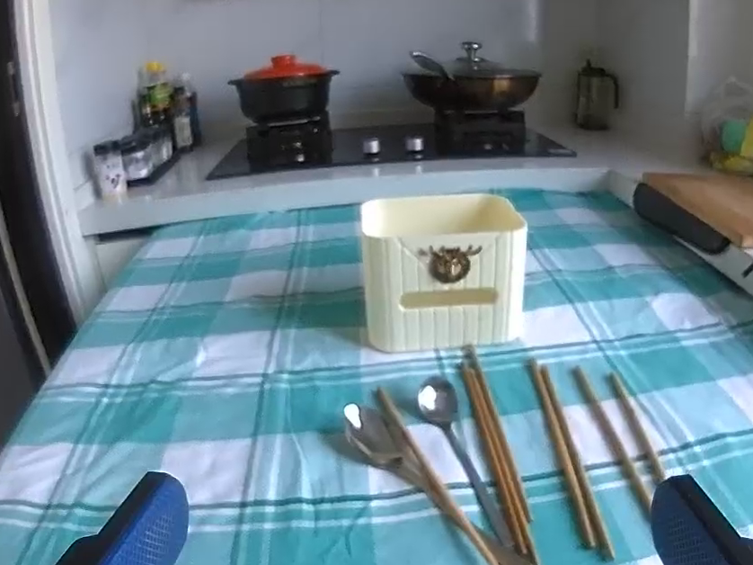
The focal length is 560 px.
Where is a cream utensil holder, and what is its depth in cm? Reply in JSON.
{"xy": [443, 263], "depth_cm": 51.6}
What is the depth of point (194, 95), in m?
1.30
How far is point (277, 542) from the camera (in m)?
0.35
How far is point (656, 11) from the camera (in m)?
1.06
